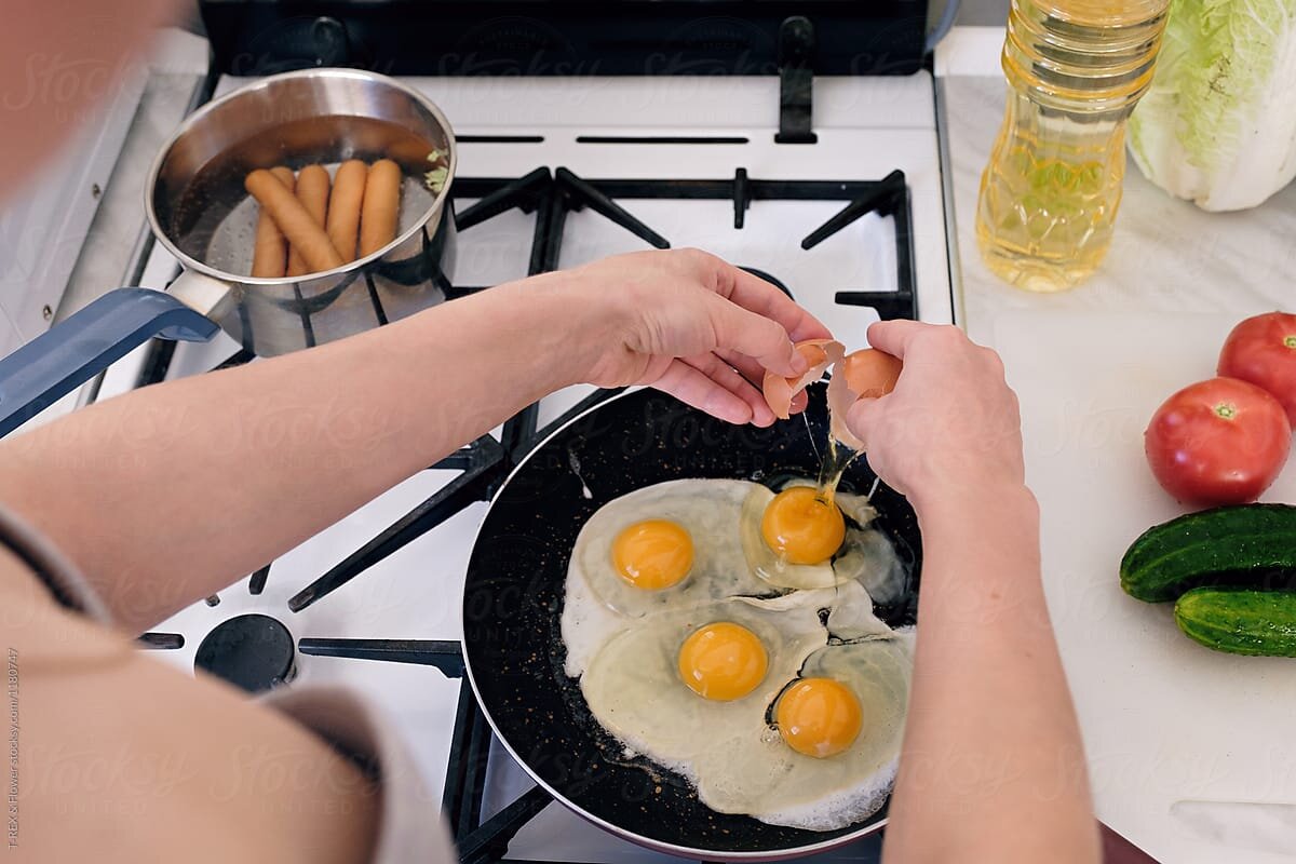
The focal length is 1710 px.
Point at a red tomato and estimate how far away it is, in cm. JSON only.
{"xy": [1217, 442], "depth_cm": 78.9}
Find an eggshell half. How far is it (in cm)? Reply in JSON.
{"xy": [858, 387], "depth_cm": 78.0}
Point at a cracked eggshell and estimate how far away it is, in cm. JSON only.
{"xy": [811, 375], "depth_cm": 81.3}
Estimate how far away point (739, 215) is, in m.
0.93
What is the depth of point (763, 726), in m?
0.77
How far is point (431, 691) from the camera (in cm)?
80.3
